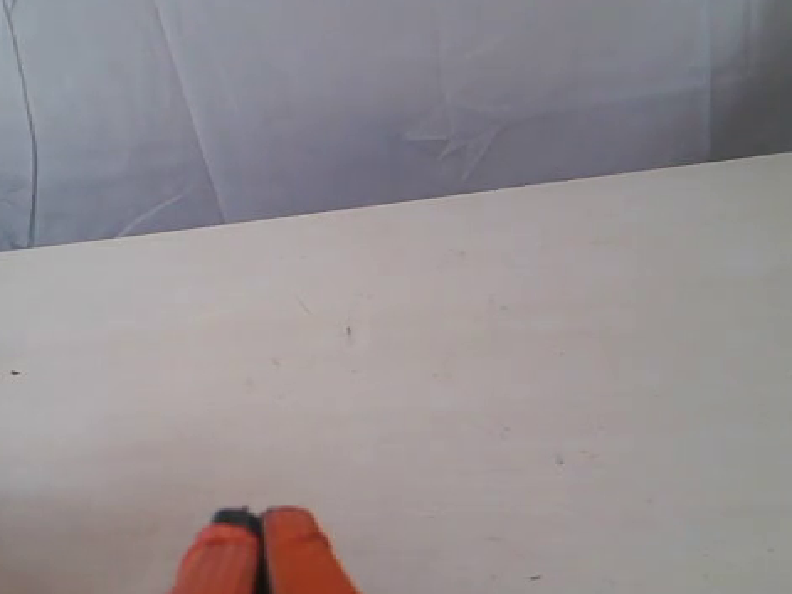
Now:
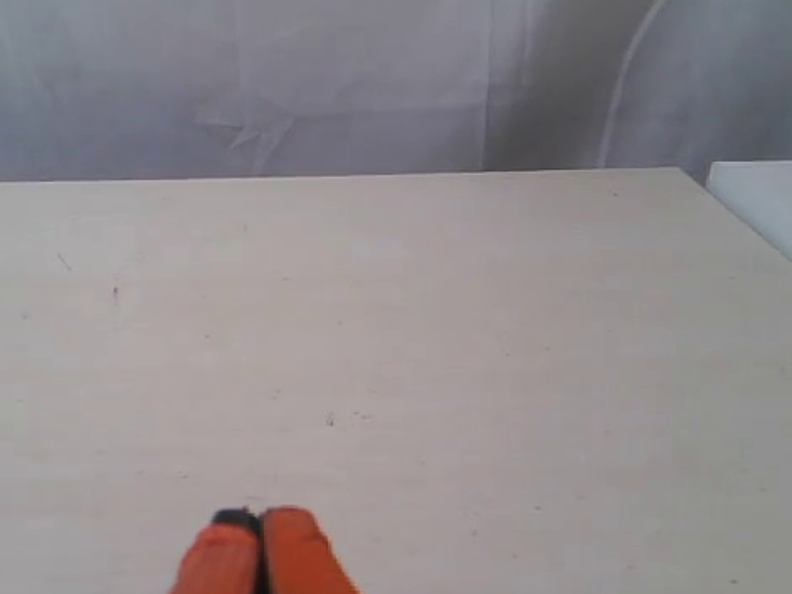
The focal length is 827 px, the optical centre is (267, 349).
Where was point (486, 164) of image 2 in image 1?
[713, 147]
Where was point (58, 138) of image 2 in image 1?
[278, 170]
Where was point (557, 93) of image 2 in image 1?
[790, 65]
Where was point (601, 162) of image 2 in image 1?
out of view
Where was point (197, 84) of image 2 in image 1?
[404, 106]
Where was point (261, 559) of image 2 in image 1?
on the gripper
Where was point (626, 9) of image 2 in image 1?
out of view
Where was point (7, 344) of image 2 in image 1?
[262, 390]
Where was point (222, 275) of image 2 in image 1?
[443, 307]
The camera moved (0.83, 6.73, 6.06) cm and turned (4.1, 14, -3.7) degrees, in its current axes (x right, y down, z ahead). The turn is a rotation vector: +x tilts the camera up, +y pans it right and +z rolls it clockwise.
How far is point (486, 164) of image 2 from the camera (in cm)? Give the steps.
Same point in image 1: (713, 147)
Lens distortion: small
With the camera's turn undone = (713, 147) rotated by (-4.1, -14, 3.7) degrees = (483, 244)
Parallax in y = 244 - 164 = 80 px
Pixels from centre = 244 - 349 = -105 px
Depth = (focal length * move down - pixels from centre * move ahead) / parallax = (827 * 6.73 - (-105) * 6.06) / 80 = (5565.71 - (-636.3)) / 80 = 6202.01 / 80 = 77.5 cm
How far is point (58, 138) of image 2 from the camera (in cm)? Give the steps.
Same point in image 1: (278, 170)
Lens distortion: small
With the camera's turn undone = (278, 170) rotated by (-4.1, -14, 3.7) degrees = (84, 222)
Parallax in y = 222 - 138 = 84 px
Pixels from centre = 222 - 349 = -127 px
Depth = (focal length * move down - pixels from centre * move ahead) / parallax = (827 * 6.73 - (-127) * 6.06) / 84 = (5565.71 - (-769.62)) / 84 = 6335.33 / 84 = 75.4 cm
